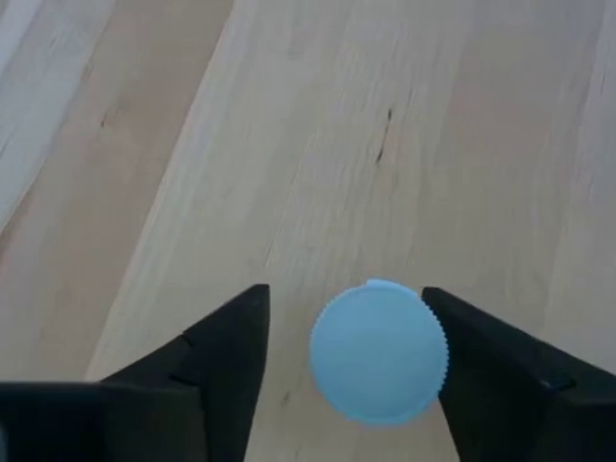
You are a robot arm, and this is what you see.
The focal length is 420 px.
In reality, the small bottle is 2.6 cm wide.
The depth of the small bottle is 7.8 cm.
